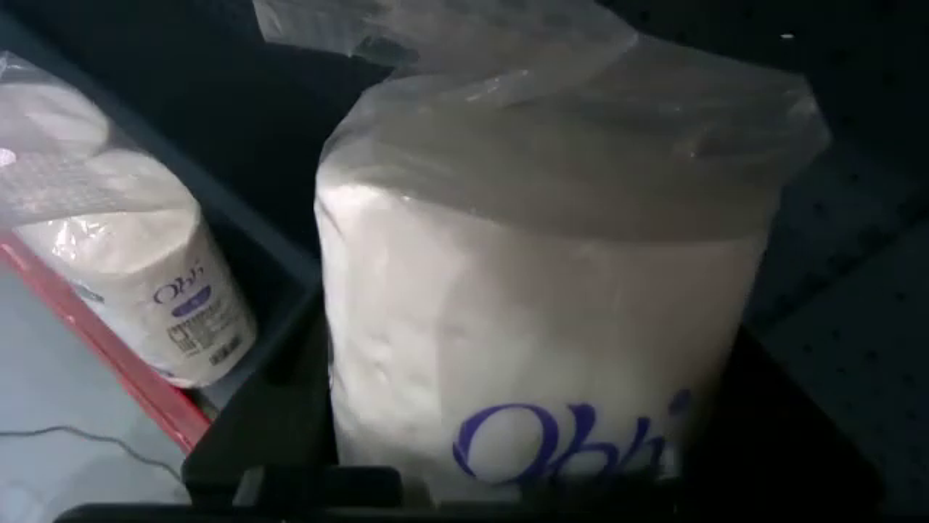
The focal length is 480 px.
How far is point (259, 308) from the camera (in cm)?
39.8
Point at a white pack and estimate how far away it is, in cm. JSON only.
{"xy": [97, 208], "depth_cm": 22.6}
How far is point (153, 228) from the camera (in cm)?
24.1
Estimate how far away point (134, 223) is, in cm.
23.4
